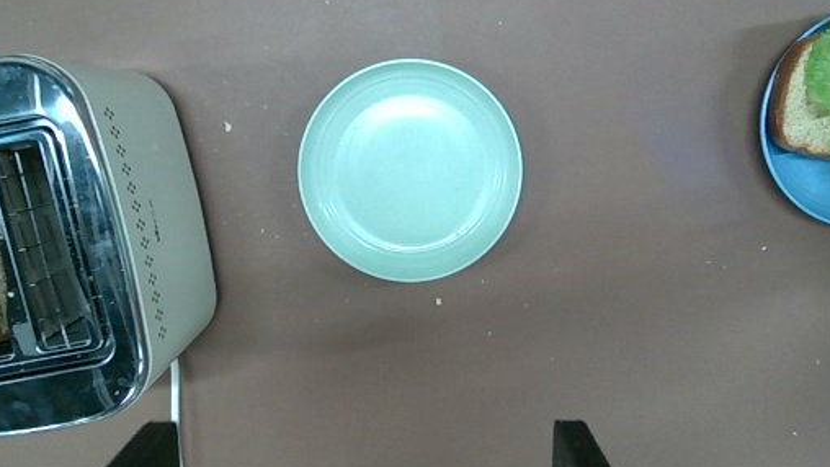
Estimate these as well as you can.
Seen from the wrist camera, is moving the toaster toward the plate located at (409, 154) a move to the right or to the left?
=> Right.
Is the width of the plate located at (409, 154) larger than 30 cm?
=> No.
